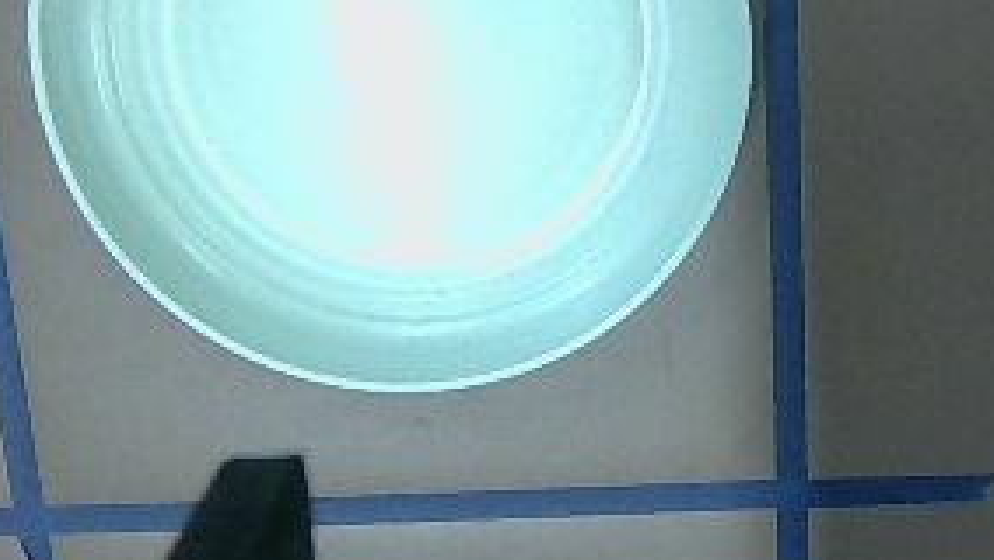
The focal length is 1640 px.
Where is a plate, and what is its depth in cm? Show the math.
Location: (393, 47)
Opposite edges: (33, 40), (750, 40)
Size in the image = 750 - 33 = 717 px
Physical size ~ 19.7 cm
Distance = focal length * physical size / size in the image = 1640 * 19.7 / 717 = 45.1 cm
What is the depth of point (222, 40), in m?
0.464
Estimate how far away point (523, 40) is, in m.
0.465
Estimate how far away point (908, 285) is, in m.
0.493
